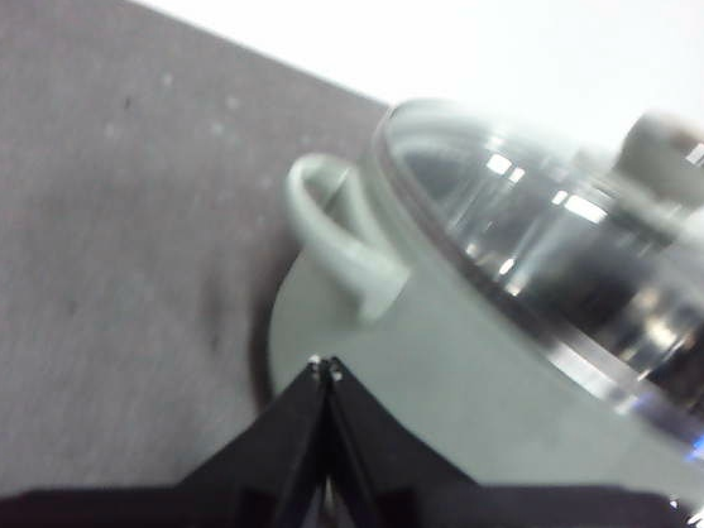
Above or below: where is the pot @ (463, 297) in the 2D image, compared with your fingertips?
The pot @ (463, 297) appears above the fingertips in the 2D image.
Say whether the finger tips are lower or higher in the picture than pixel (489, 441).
In the picture, the finger tips appear higher than pixel (489, 441).
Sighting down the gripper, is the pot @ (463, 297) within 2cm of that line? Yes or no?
No
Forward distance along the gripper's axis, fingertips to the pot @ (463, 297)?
Roughly 5.7cm ahead of the tips.
